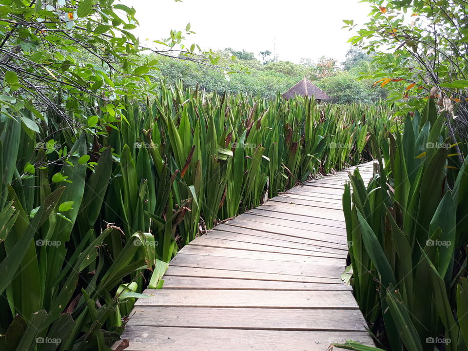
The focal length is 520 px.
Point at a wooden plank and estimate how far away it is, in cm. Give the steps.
Position in the image: (251, 318)
Edges: (132, 316), (364, 321)
Size in pixels = sqrt((364 - 132)^2 + (321 - 316)^2) = 232 px
Actual size ≈ 118.0 cm
Distance from the camera = focal length * actual size / size in pixels = 520 * 118.0 / 232 = 264.5 cm
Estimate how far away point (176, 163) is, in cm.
282.1
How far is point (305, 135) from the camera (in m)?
3.358
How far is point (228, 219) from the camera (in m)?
2.981
